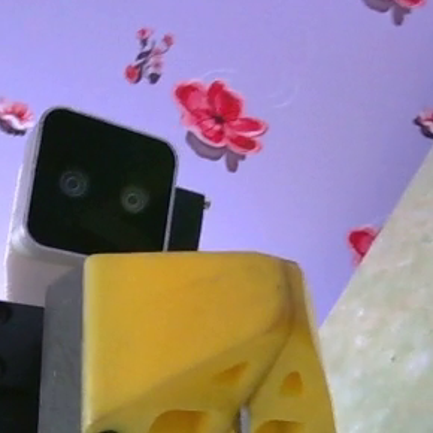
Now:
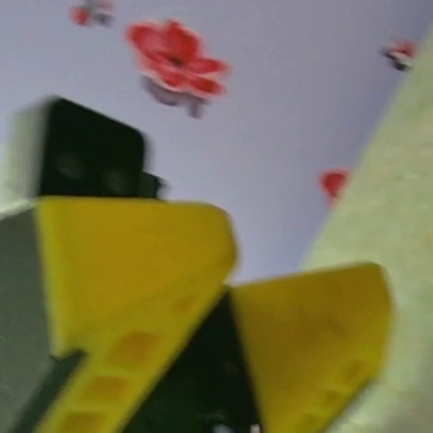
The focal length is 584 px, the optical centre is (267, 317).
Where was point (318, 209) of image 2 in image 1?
[345, 265]
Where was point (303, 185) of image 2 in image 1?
[332, 242]
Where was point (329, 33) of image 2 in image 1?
[363, 101]
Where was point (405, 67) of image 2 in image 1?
out of view
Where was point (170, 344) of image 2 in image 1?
moved
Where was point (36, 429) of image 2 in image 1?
moved
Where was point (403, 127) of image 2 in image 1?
[432, 192]
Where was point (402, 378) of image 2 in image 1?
out of view
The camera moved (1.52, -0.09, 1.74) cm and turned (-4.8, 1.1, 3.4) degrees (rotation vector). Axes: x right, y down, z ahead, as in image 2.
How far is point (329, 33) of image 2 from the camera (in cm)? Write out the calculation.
Same point in image 1: (363, 101)
Lens distortion: small
With the camera's turn undone = (363, 101) rotated by (4.8, -1.1, -3.4) degrees = (340, 39)
Shift in x = 340 - 329 = 11 px
Pixels from centre = 340 - 267 = 73 px
Depth = (focal length · move right - pixels from centre · move ahead) / shift = (584 · 1.52 - 73 · 1.74) / 11 = (887.68 - 127.02) / 11 = 760.66 / 11 = 69.2 cm
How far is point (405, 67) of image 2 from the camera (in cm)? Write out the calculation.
Same point in image 1: out of view, so can't triangulate
Depth ≈ 72.3 cm
